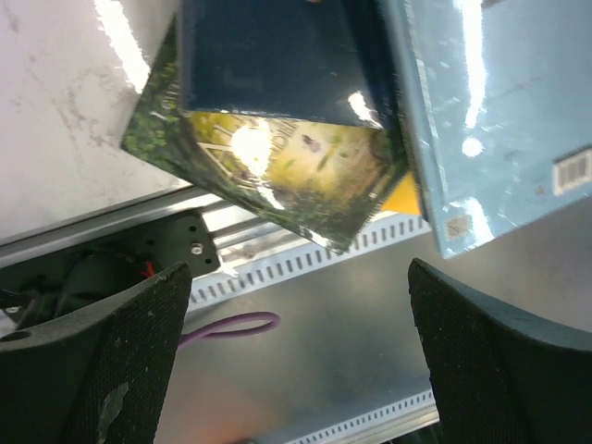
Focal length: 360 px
Between the point at (186, 152) and the point at (22, 352), the greater distance from the camera belongs to the point at (186, 152).
The point at (477, 14) sits 202 mm from the camera.
The distance between the lens and the point at (45, 30) is 239 mm.
A straight line from the point at (327, 339) to the point at (22, 352) would be 435 mm long.
Comparing the point at (449, 32) and the point at (327, 339), the smaller distance from the camera belongs to the point at (449, 32).
Looking through the camera, the point at (189, 143) is about 280 mm away.
